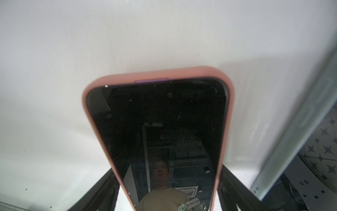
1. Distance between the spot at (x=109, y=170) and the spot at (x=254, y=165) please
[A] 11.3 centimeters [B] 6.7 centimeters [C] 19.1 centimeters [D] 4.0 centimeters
A
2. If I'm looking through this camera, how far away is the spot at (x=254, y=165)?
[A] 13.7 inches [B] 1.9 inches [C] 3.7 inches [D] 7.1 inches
C
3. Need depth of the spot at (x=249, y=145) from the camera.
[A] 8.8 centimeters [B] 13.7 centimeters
A
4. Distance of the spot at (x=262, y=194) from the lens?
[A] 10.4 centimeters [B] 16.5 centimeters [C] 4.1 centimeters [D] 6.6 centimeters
A
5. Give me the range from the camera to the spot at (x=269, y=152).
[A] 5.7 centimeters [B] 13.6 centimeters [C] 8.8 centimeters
C
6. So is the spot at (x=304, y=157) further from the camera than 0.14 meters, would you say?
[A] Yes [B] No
B
